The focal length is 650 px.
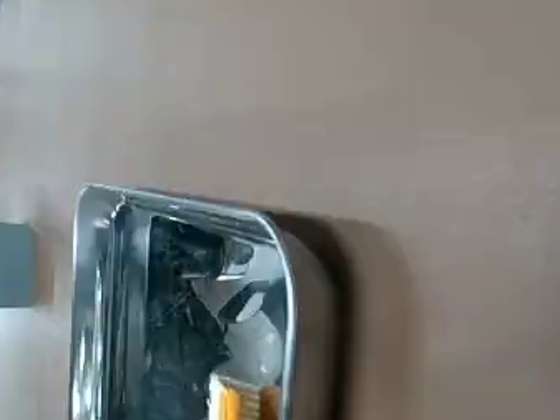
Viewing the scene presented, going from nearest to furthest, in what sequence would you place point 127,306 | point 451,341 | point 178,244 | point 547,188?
point 547,188 → point 451,341 → point 178,244 → point 127,306

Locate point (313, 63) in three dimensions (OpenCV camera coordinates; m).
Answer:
(0.011, -0.046, 0.208)

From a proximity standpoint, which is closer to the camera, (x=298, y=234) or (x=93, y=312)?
(x=298, y=234)

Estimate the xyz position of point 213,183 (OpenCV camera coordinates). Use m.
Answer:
(-0.028, -0.011, 0.272)

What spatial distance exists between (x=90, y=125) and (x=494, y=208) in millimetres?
398

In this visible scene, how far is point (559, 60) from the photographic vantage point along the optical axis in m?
0.125

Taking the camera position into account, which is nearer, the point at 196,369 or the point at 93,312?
the point at 196,369

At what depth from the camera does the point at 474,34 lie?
146mm

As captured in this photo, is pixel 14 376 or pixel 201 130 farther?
pixel 14 376

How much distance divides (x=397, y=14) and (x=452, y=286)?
2.88 inches

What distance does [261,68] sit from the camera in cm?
23.8

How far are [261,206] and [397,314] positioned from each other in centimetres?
8.4

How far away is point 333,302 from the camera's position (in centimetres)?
17.8

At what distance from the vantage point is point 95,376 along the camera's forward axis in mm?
395

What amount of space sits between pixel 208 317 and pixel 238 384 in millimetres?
42

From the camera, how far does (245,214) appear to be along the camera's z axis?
193 mm

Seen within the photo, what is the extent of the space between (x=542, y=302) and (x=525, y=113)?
3.8 cm

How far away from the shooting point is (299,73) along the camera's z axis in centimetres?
21.4

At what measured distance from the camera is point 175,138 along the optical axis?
0.317 m

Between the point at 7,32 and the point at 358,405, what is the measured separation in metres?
0.990

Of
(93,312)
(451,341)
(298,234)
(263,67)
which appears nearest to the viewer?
(451,341)

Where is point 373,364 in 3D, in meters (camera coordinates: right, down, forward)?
(0.025, 0.042, 0.169)

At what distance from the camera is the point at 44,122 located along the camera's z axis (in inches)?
26.46
